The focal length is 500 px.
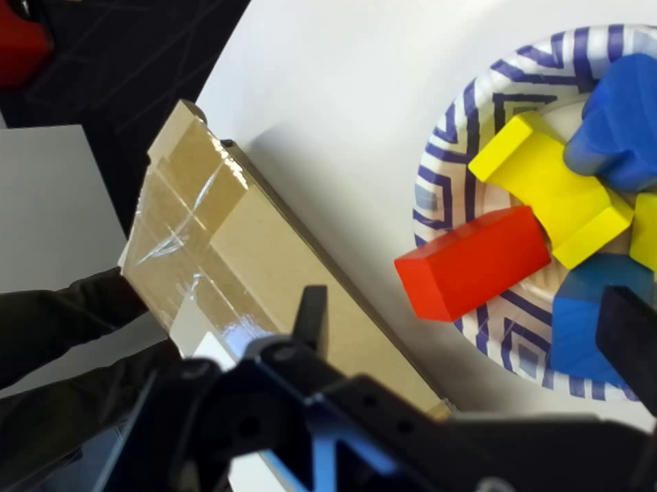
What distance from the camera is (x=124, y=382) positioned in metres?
1.147

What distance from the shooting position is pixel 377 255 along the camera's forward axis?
29.5 centimetres

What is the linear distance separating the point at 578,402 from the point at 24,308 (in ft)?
3.636

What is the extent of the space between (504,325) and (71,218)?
1596 mm

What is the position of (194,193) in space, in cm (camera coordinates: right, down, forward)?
(-7.0, -2.8, 27.3)

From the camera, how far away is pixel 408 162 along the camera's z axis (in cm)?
26.7

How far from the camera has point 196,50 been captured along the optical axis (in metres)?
1.404

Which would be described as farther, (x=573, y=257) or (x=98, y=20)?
(x=98, y=20)

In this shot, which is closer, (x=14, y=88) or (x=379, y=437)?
(x=379, y=437)

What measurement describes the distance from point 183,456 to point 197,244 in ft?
0.683

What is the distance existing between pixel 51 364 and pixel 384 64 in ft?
4.447

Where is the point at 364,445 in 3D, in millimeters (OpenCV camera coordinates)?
(6, 33, 83)

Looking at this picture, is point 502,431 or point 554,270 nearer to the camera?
point 502,431

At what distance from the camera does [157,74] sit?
1.517 m

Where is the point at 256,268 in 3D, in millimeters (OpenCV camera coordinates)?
(-36, 12, 263)

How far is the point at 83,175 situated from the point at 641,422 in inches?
66.85

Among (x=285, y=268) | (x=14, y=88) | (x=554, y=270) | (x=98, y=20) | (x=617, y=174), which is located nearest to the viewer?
(x=617, y=174)

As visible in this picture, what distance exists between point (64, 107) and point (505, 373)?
1.946m

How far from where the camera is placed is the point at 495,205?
0.225 m

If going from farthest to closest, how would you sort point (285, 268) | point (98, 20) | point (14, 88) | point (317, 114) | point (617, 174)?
point (14, 88), point (98, 20), point (317, 114), point (285, 268), point (617, 174)

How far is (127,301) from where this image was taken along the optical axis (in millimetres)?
1278

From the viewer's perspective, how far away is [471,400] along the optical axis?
0.284 meters

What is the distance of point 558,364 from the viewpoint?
176 millimetres
